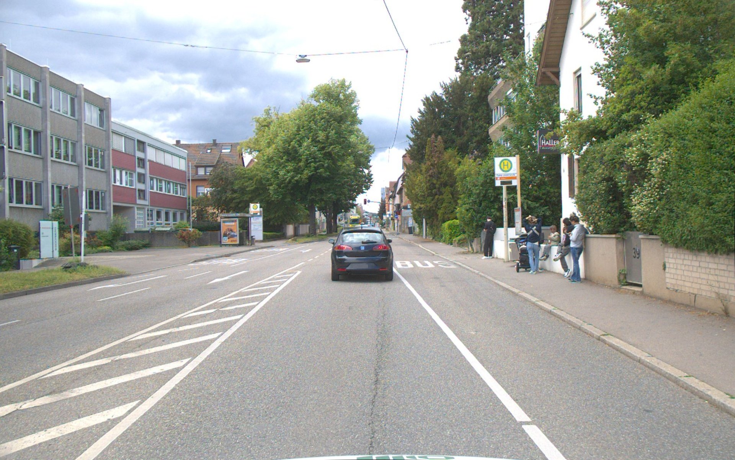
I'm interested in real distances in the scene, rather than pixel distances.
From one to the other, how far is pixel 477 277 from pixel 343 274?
12.5ft

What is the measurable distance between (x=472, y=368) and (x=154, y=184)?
2512 inches

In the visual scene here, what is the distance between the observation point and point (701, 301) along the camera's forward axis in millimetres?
9727

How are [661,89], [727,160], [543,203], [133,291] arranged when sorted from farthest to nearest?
[543,203] > [133,291] > [661,89] > [727,160]

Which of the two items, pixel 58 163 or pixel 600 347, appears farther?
pixel 58 163

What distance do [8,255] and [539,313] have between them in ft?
69.7

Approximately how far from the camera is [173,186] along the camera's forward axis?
70.9 m

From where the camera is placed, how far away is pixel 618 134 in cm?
1217

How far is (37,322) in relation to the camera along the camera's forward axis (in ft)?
33.7

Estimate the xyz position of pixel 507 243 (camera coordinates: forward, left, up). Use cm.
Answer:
(2255, -488, -61)

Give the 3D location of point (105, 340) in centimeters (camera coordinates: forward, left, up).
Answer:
(797, 346, -141)

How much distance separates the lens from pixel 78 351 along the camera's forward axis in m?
7.32

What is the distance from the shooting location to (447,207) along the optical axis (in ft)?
152

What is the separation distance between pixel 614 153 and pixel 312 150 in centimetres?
5531

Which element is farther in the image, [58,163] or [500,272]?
[58,163]

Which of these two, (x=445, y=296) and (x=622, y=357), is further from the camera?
(x=445, y=296)

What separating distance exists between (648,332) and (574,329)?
41.3 inches

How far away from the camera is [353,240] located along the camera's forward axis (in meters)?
16.3

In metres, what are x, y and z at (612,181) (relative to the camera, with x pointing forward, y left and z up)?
(12.65, -4.89, 0.87)

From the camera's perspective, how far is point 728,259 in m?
8.93

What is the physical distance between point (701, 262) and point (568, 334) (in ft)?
9.94

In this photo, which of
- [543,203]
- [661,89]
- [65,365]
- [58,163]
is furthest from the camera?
[58,163]

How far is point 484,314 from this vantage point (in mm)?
10030
